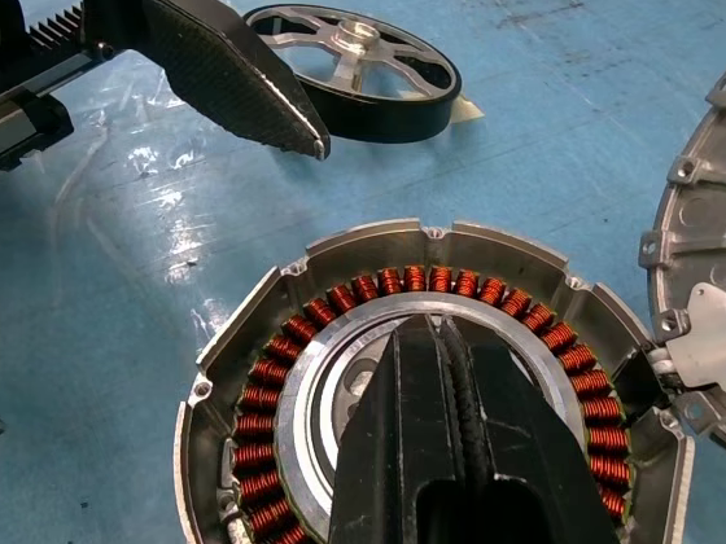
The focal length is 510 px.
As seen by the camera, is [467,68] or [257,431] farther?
[467,68]

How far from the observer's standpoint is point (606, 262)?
6.45 inches

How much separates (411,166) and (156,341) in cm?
10.8

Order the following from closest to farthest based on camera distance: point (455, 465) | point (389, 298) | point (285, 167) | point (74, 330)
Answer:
1. point (455, 465)
2. point (389, 298)
3. point (74, 330)
4. point (285, 167)

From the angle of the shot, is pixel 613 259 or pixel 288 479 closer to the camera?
pixel 288 479

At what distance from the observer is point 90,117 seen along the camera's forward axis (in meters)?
0.212

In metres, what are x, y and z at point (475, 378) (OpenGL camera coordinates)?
(0.016, -0.015, -0.071)

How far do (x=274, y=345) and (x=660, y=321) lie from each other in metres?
0.083

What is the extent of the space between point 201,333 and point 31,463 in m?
0.052

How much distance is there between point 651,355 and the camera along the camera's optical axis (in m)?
0.101

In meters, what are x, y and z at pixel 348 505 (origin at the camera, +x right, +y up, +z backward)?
(-0.002, -0.028, -0.060)

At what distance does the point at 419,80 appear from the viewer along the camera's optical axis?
7.68 inches

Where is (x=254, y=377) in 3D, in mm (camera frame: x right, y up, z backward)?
(-24, -24, -113)

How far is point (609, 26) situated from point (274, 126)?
0.230 meters

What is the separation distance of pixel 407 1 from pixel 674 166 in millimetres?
211

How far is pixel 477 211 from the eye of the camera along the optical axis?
179mm

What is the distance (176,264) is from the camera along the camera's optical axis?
0.165 m

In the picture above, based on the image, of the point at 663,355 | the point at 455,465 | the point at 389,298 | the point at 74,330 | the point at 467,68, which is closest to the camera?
the point at 455,465

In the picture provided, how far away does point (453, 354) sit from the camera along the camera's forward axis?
8.4 centimetres

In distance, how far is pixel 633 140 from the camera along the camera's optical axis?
0.204 m

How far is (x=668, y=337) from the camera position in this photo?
0.326 feet

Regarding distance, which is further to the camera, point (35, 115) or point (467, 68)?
point (467, 68)

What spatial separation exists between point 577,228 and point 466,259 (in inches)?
2.64
